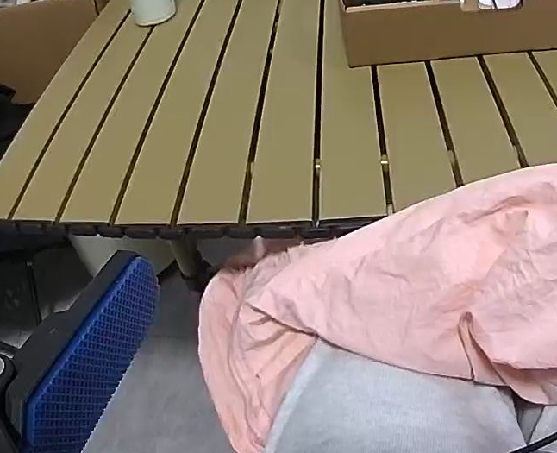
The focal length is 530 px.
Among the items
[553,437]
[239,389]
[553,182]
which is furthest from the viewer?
[239,389]

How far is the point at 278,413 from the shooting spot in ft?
1.105

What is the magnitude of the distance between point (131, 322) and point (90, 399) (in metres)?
0.022

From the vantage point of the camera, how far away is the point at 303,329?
360 millimetres

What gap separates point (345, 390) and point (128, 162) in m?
0.292

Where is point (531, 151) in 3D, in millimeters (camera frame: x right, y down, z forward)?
(214, -59, 413)

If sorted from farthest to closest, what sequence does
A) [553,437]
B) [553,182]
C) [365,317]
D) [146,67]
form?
[146,67]
[365,317]
[553,182]
[553,437]

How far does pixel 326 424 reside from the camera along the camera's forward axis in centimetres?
30.6

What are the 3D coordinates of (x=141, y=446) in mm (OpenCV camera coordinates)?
(-232, 367, 803)

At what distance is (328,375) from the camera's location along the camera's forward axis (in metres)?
0.333

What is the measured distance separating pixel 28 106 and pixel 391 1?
2.315 feet

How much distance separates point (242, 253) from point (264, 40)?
10.59 inches

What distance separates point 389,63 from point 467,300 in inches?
12.71

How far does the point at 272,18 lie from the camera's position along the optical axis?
63.2 centimetres

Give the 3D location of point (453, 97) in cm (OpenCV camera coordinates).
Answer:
(16.7, -12.1, 47.6)

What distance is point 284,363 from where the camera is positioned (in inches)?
14.63

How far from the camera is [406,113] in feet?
1.556

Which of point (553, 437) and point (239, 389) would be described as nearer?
point (553, 437)

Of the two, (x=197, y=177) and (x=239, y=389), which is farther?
(x=197, y=177)

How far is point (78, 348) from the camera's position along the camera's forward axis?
0.089 metres

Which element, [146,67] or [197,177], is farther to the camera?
[146,67]

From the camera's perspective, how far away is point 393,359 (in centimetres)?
31.7

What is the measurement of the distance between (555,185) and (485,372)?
0.120m
